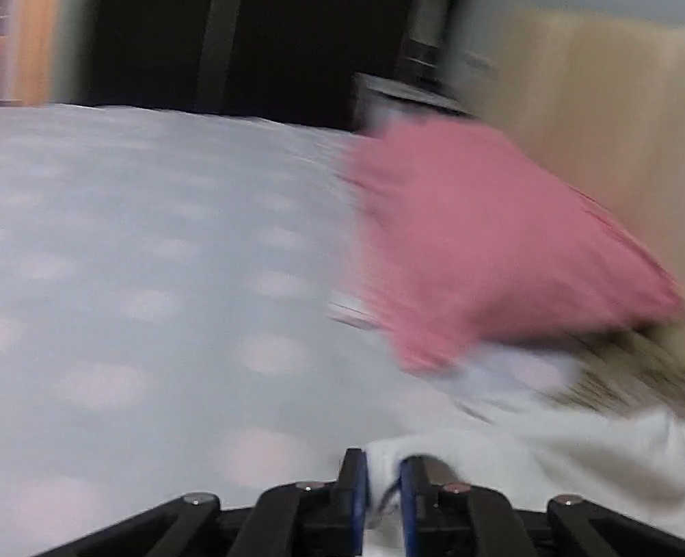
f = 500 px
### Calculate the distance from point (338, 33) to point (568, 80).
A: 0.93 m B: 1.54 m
B

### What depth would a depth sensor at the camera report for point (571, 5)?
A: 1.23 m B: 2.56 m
A

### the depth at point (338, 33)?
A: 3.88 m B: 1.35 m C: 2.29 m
C

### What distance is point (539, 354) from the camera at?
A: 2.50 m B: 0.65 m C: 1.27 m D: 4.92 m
B

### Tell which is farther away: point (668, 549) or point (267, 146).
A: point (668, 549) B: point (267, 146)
B

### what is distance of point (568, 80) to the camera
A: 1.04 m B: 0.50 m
A

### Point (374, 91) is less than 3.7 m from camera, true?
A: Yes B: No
A

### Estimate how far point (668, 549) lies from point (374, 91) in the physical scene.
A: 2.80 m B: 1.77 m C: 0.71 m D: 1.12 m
B

